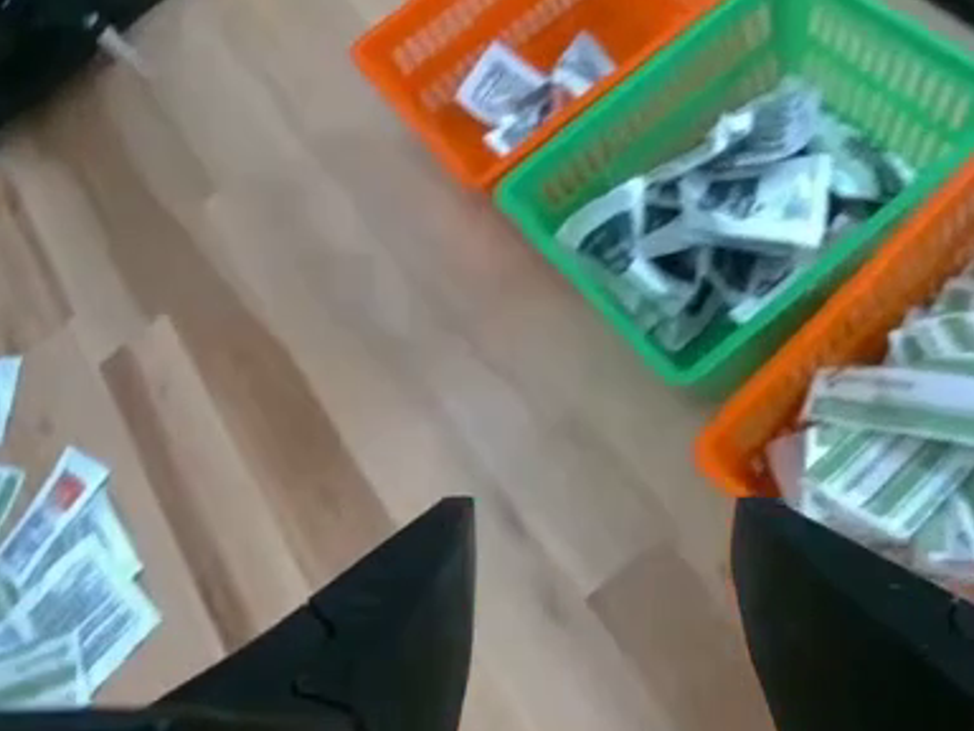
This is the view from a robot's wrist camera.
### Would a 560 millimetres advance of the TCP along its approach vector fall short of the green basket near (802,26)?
nope

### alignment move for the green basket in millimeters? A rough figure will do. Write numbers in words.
right ninety-six millimetres; up seventy-six millimetres

